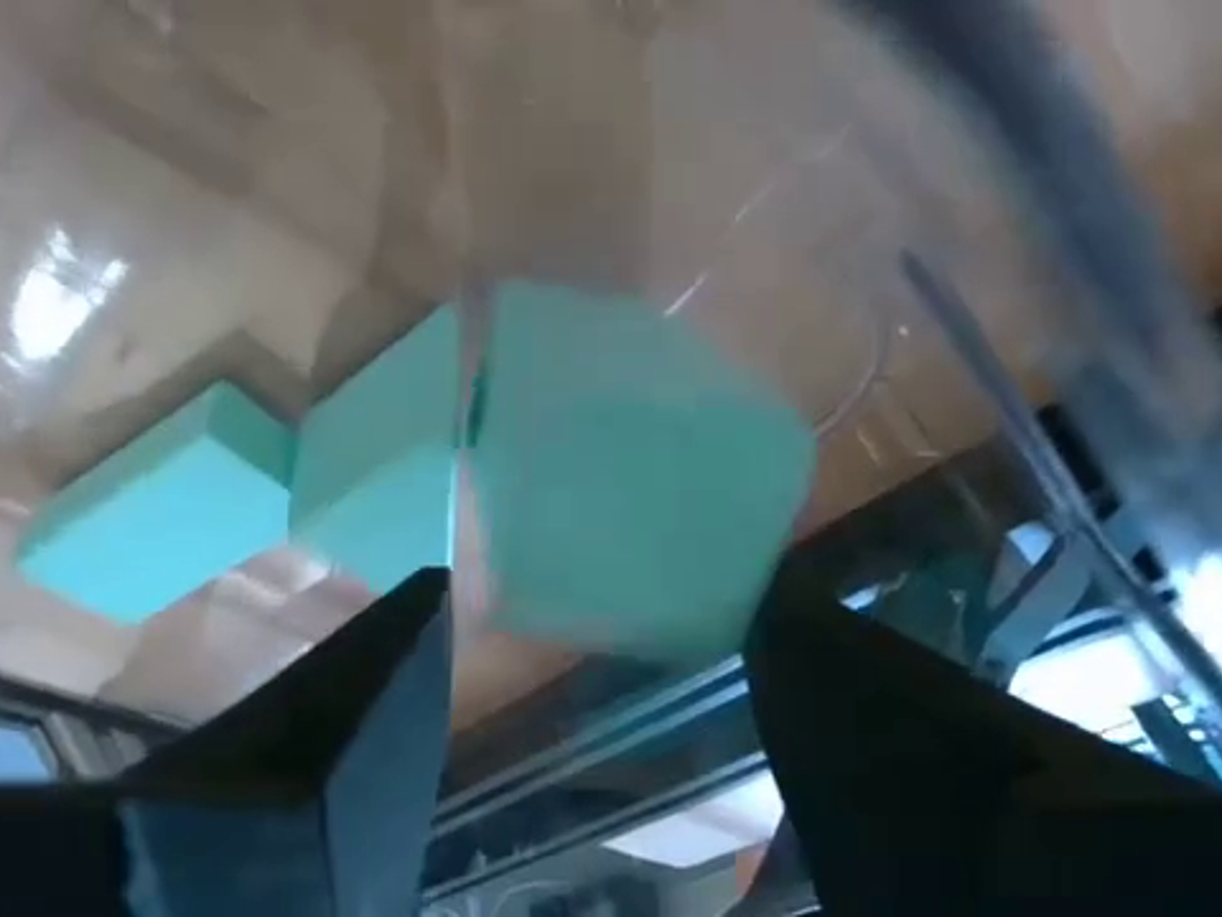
Edge to edge, how wide is the pale mint green block seen at (171, 510)? (Unit: centimetres) 3.3 cm
Say the depth of the pale mint green block seen at (171, 510). (Unit: centimetres) 16.2 cm
